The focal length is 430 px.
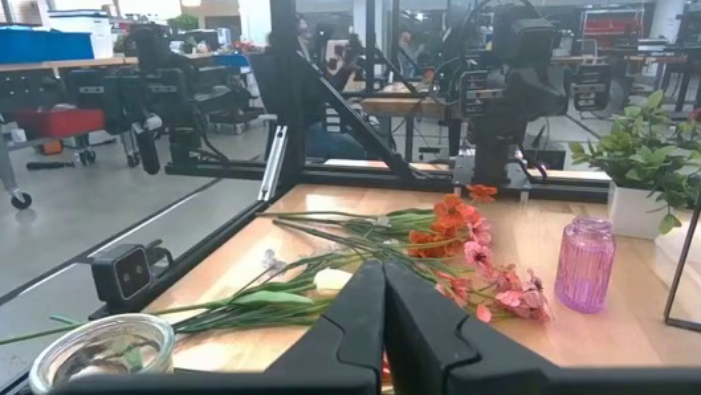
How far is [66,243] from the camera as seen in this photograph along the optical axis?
2.562 meters

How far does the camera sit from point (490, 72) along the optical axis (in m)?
0.555

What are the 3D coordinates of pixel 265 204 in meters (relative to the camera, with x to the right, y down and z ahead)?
(-0.140, 0.012, 0.712)

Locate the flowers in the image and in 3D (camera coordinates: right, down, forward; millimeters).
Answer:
(440, 248), at (104, 59, 497)

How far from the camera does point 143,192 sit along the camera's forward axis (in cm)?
340.8

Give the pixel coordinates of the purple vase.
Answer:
(586, 263)

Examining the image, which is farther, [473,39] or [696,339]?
[473,39]

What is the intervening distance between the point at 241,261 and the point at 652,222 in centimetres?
51.5

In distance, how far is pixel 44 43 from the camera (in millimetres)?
2047

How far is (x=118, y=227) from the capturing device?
275.4 centimetres

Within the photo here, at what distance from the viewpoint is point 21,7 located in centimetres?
355.7

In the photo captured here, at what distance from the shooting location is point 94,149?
461.2 centimetres

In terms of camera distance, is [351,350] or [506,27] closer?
[351,350]

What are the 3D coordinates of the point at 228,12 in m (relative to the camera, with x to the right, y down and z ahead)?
(-1.076, -1.632, 3.819)

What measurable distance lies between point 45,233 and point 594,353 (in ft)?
10.431

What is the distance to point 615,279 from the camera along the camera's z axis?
46.5 centimetres

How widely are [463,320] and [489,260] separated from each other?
1.082ft

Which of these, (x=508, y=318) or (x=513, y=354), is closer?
(x=513, y=354)

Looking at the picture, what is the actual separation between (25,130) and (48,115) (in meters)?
0.206
